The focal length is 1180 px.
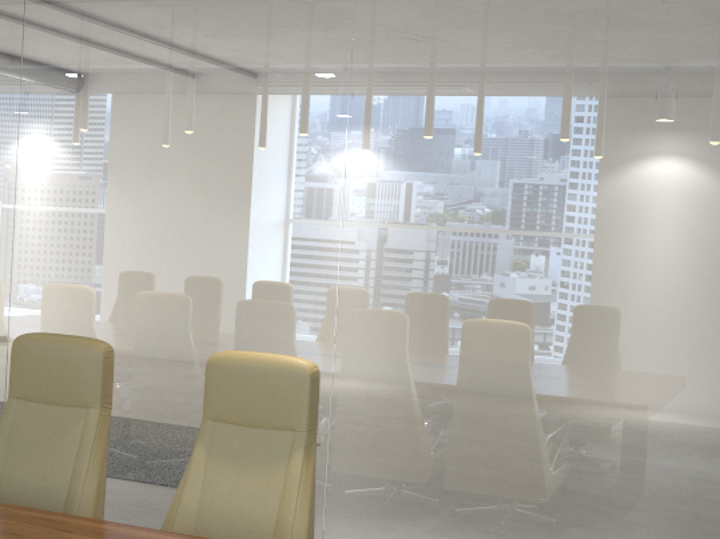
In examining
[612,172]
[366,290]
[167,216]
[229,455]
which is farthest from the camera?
[167,216]

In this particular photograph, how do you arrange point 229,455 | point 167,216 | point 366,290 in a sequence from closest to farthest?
point 229,455 → point 366,290 → point 167,216

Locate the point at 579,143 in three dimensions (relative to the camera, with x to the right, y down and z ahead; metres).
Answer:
(1.01, -0.58, 5.50)

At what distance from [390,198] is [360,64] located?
684 millimetres

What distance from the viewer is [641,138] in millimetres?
5395

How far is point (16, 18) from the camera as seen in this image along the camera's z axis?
6.64 meters

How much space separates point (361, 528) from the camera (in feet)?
19.3

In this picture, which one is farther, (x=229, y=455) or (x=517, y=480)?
(x=517, y=480)

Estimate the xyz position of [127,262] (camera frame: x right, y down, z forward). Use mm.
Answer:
(-1258, -40, 6373)

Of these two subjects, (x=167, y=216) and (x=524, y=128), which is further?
(x=167, y=216)

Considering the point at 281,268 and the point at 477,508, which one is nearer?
the point at 477,508

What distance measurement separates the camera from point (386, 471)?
230 inches

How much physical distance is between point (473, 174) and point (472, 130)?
0.69 ft

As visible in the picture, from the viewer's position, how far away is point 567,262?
5.52 m

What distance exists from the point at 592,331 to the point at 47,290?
302 centimetres

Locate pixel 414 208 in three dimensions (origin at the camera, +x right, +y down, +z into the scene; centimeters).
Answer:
(27, -30, 578)

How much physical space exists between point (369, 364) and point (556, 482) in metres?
1.06

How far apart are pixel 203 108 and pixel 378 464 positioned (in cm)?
206

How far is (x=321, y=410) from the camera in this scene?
596 centimetres

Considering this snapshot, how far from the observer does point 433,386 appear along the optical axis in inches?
226

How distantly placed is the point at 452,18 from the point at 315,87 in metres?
0.77

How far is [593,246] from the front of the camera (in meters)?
5.47

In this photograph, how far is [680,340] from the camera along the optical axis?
533cm
